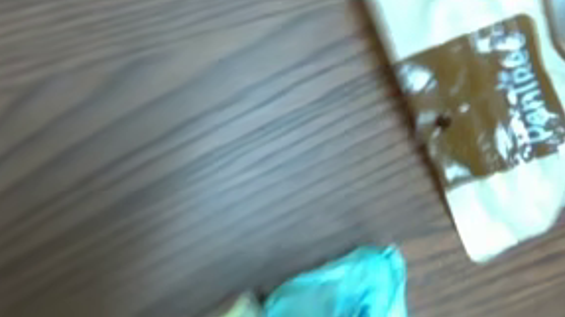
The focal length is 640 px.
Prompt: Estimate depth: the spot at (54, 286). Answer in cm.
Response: About 28.9 centimeters.

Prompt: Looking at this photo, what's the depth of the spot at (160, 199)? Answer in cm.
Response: About 29.9 centimeters.

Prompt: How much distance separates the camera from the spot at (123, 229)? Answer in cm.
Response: About 29.5 centimeters.

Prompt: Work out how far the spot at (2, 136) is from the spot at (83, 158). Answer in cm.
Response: About 3.4 centimeters.

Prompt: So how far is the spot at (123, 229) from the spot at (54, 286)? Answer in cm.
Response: About 3.7 centimeters.

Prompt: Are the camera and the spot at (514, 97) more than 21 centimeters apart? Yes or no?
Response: Yes.

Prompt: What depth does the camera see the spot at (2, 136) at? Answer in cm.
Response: About 29.1 centimeters.

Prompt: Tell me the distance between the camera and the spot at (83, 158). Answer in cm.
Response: About 29.5 centimeters.

